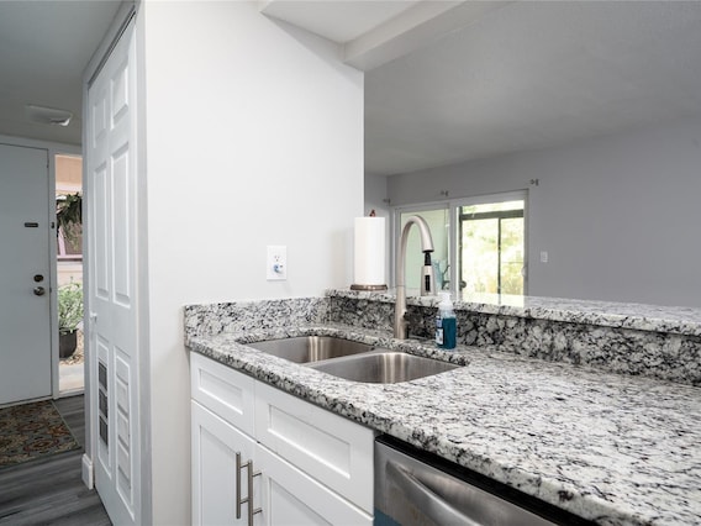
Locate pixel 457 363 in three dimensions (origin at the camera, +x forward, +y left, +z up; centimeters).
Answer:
(122, -30, -28)

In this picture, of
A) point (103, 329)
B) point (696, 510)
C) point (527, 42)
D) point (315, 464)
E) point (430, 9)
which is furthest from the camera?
point (527, 42)

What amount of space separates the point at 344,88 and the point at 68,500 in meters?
2.36

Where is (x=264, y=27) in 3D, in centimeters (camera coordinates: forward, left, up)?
(170, 33, 90)

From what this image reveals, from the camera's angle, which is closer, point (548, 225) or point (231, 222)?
point (231, 222)

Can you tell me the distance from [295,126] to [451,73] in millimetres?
1678

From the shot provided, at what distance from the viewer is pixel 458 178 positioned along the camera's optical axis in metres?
6.03

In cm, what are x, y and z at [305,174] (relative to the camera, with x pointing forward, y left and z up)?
(182, 18, 36)

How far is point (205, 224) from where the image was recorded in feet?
5.18

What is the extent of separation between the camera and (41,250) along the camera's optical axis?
12.4ft

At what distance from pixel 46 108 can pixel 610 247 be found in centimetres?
505

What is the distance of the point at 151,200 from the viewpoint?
1.47 m

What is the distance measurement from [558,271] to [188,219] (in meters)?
4.56

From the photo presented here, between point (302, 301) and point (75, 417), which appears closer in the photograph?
point (302, 301)

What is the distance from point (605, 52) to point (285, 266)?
7.75 feet

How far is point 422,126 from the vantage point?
4.26 metres

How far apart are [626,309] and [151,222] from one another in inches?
56.8

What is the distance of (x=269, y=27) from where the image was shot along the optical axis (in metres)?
1.72

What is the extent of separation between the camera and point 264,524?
1.13m

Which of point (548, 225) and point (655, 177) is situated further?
point (548, 225)

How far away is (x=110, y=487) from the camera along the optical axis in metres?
2.02

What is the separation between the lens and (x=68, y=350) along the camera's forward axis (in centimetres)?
508

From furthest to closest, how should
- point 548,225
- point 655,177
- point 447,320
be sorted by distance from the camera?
point 548,225 → point 655,177 → point 447,320
